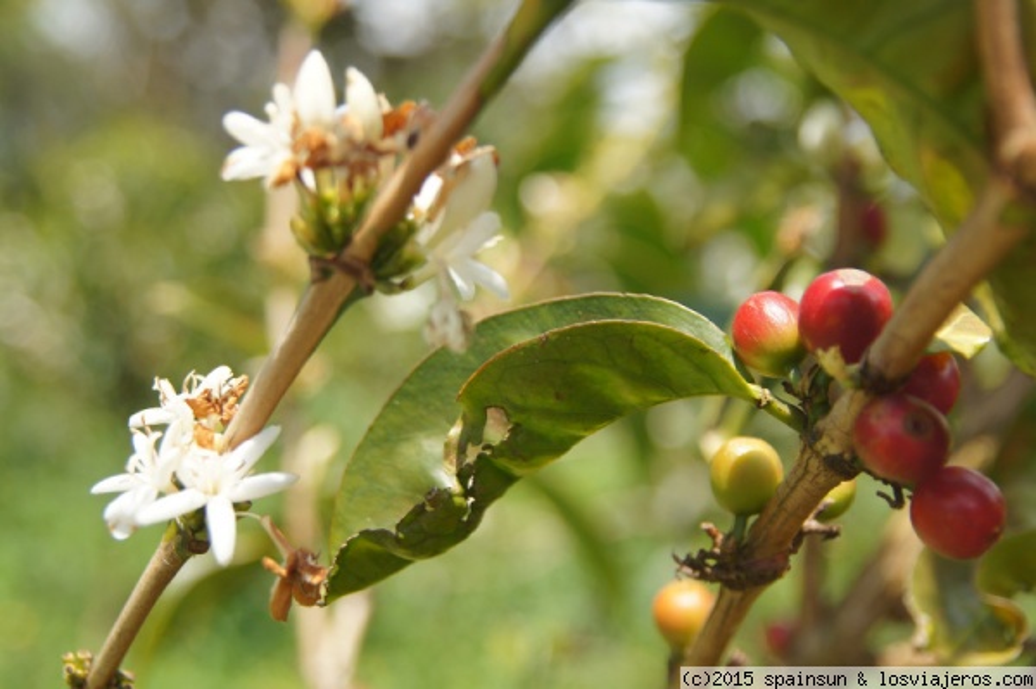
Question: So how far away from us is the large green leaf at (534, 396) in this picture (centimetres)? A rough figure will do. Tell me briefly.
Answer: The distance between the lens and the large green leaf at (534, 396) is 26 cm.

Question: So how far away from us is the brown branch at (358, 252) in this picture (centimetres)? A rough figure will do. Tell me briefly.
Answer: The distance between the lens and the brown branch at (358, 252) is 23 cm.

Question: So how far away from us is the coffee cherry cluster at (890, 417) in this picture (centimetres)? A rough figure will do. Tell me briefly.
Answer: The distance between the lens and the coffee cherry cluster at (890, 417) is 22 cm.

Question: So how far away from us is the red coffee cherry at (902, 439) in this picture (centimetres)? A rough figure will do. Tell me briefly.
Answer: The distance between the lens and the red coffee cherry at (902, 439) is 22 cm.

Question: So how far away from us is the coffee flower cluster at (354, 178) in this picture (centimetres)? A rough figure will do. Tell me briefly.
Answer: The distance between the lens and the coffee flower cluster at (354, 178) is 24 cm.

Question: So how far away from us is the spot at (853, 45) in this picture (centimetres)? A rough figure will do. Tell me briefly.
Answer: The distance between the lens and the spot at (853, 45) is 22 cm.

